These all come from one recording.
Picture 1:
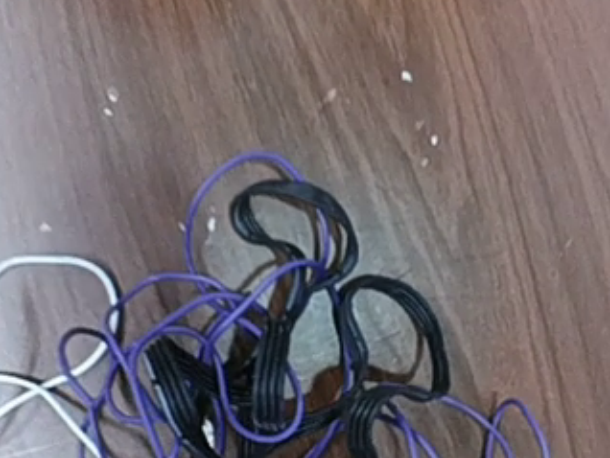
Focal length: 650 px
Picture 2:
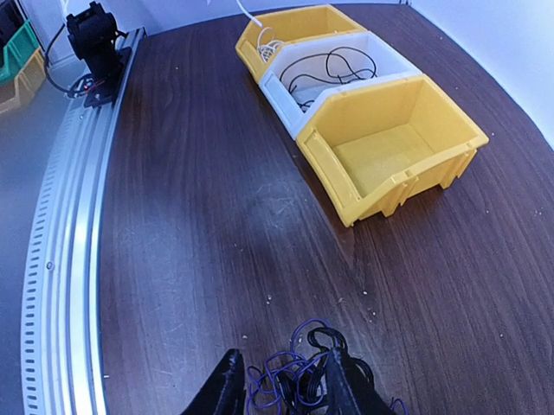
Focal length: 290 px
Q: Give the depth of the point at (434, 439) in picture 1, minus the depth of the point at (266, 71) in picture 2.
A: -17.7 cm.
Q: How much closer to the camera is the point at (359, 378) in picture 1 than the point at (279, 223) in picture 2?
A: 12.1 cm.
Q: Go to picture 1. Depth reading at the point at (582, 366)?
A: 20.0 cm.
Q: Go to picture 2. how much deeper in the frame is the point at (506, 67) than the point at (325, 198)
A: 10.9 cm.
